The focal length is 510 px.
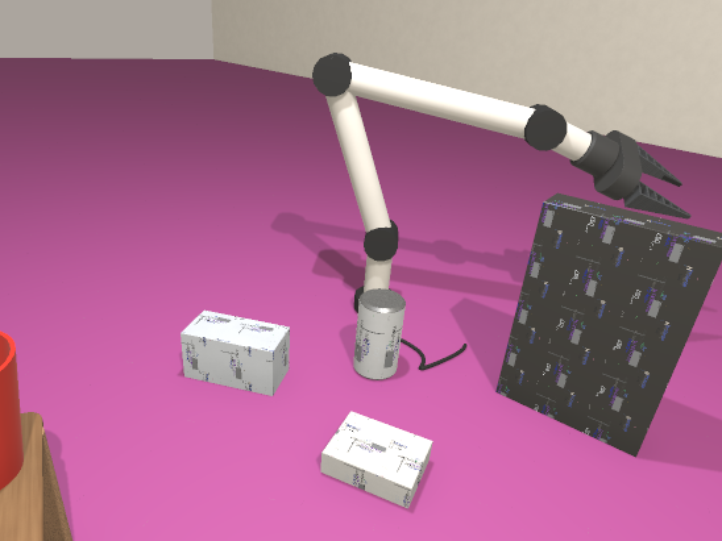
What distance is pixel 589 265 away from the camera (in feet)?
2.015

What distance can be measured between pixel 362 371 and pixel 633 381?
1.155 feet

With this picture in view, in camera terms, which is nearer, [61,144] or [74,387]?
[74,387]

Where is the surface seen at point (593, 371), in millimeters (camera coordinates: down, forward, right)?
(129, 652, 296)

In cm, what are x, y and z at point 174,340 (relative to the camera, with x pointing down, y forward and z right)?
(11.0, 80.3, -29.2)

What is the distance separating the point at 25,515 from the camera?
345mm

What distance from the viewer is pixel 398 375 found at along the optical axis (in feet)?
2.520

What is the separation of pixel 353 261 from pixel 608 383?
59.9 cm

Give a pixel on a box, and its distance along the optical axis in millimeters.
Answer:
(606, 316), 621 millimeters

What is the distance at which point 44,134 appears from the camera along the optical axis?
6.211ft

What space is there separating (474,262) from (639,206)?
44.4 centimetres

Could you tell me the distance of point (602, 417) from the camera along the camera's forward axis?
66.4 cm

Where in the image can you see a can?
(378,333)

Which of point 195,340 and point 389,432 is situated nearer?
point 389,432

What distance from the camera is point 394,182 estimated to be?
1704 mm

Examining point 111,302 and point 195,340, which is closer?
point 195,340

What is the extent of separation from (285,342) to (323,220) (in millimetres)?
655

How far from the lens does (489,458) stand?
2.076ft

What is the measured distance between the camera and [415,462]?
1.887 ft
